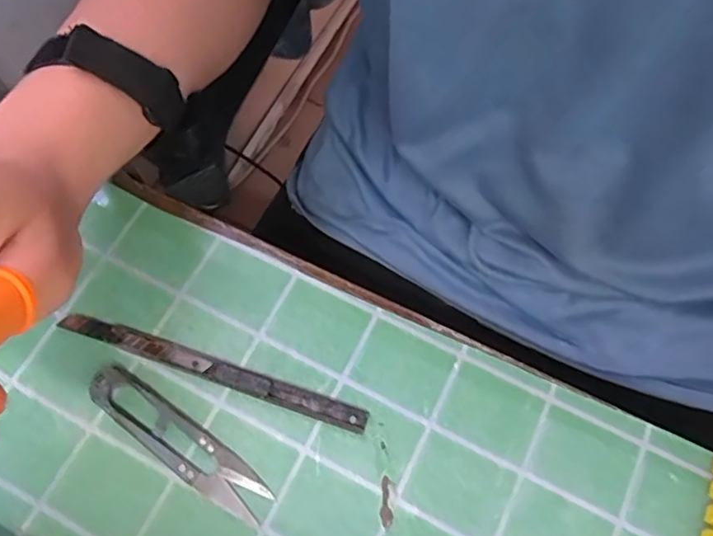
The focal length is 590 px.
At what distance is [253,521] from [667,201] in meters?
0.26

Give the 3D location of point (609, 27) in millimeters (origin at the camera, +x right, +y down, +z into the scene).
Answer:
(104, -99, 242)

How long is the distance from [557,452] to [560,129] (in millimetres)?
161

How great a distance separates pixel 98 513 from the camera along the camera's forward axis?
0.27 m

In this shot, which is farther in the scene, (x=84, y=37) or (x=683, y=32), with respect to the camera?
(x=84, y=37)

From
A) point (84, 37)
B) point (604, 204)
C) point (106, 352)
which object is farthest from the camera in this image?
point (604, 204)

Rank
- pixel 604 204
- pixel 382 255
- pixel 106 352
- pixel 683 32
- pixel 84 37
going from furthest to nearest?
pixel 382 255
pixel 604 204
pixel 106 352
pixel 84 37
pixel 683 32

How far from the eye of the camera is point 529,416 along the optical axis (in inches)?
11.40

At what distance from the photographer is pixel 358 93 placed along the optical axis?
453 mm

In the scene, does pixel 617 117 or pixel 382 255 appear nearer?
pixel 617 117

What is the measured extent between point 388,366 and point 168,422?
0.363 feet

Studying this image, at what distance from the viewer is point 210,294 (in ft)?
1.02

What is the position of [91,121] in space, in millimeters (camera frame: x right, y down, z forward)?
(-121, -67, 268)

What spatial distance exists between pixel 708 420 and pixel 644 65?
25.3 cm

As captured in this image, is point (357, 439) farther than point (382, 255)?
No

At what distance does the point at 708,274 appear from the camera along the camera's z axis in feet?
1.23

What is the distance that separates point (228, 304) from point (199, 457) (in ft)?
0.25

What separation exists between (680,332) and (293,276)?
25.7 cm

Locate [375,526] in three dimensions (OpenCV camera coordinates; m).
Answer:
(0.009, 0.117, 0.270)

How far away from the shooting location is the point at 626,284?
37.3 cm

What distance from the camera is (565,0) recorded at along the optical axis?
239mm

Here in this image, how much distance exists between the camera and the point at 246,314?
1.013 feet

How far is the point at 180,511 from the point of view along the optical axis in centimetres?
27.0
